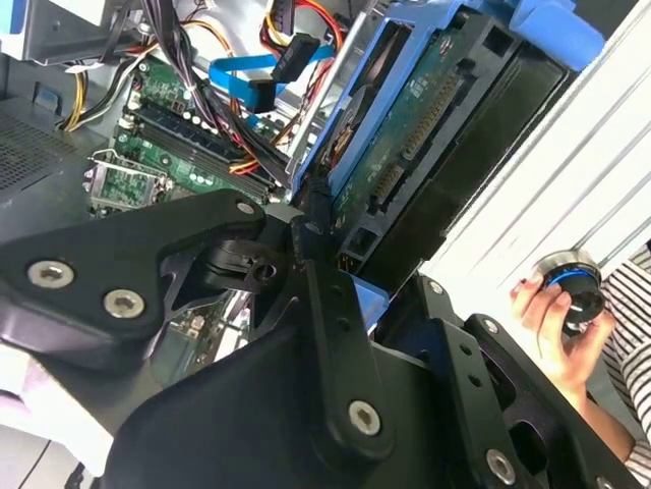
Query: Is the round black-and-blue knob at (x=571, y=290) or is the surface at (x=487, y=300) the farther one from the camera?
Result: surface at (x=487, y=300)
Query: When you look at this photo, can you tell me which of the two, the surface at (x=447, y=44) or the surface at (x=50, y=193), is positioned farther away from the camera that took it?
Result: surface at (x=50, y=193)
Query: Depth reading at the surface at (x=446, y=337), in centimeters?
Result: 9.2
